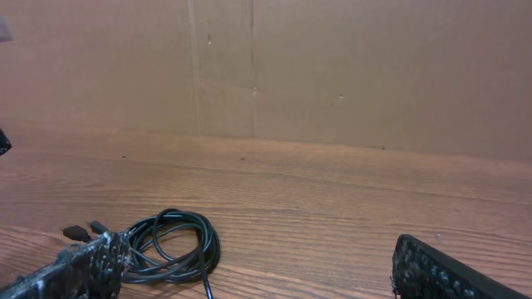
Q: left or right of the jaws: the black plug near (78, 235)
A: Left
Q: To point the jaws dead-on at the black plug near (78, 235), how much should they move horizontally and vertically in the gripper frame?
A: Left 24.7cm / down 18.1cm
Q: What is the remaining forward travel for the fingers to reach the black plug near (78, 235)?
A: 20.0cm
